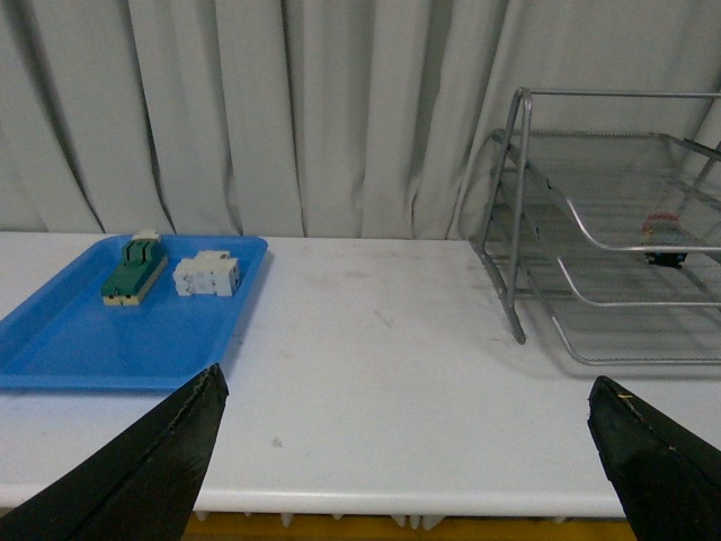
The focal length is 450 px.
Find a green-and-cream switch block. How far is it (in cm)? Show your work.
Location: (135, 272)
Opposite edges: (119, 264), (154, 283)
Size in the image = √((154 − 119)² + (283 − 264)²) = 40 px
Real size ≈ 5.3 cm
Depth = focal length × real size ÷ size in the image = 450 × 5.3 ÷ 40 = 59.6 cm
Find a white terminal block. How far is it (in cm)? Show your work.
Location: (206, 274)
Opposite edges: (174, 273), (239, 273)
Size in the image = 239 − 174 = 65 px
Real size ≈ 8.4 cm
Depth = focal length × real size ÷ size in the image = 450 × 8.4 ÷ 65 = 58.2 cm
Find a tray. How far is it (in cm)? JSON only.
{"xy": [69, 339], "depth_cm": 52.5}
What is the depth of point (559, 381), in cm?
47.8
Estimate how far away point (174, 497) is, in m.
0.079
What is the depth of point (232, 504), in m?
0.357
